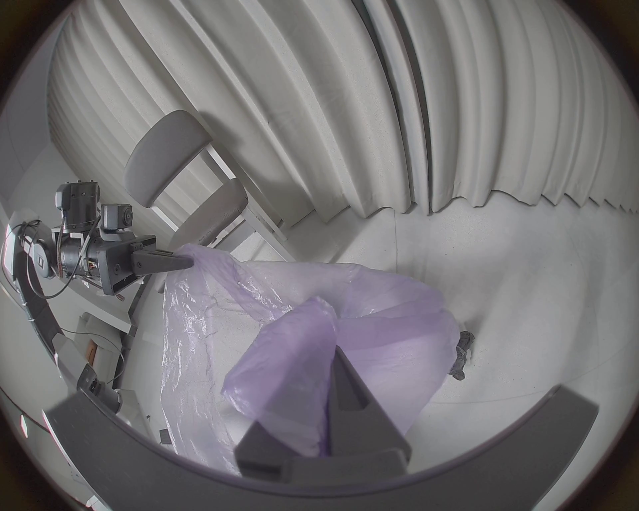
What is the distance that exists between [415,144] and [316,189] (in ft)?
1.423

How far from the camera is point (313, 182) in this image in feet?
2.312

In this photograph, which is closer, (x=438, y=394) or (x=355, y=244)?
(x=438, y=394)

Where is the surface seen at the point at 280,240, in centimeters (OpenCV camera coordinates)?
(-22.1, -9.0, 96.5)

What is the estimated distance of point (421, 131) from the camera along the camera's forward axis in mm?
383

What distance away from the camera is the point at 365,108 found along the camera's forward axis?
433 mm

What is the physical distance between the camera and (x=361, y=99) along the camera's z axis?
0.412 m

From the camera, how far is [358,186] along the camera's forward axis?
64.7 centimetres

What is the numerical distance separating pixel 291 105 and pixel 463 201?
79.0 cm

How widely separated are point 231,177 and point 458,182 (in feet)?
3.015

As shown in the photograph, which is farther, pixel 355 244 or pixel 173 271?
pixel 355 244

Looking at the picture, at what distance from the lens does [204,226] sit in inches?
15.30

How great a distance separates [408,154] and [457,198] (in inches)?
13.16

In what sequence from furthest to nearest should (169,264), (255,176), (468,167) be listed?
(255,176) → (468,167) → (169,264)

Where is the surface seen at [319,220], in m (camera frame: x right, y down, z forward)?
(0.006, -0.191, 0.920)

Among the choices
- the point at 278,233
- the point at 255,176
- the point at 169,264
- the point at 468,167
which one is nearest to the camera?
the point at 169,264

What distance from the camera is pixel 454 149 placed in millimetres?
436

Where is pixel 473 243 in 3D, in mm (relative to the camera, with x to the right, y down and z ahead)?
(558, -45, 491)

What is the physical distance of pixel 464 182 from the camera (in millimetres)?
520

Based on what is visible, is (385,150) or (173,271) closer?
(173,271)

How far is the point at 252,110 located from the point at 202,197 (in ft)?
2.036

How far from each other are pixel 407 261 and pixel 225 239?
58.9cm

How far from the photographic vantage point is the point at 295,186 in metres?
0.830
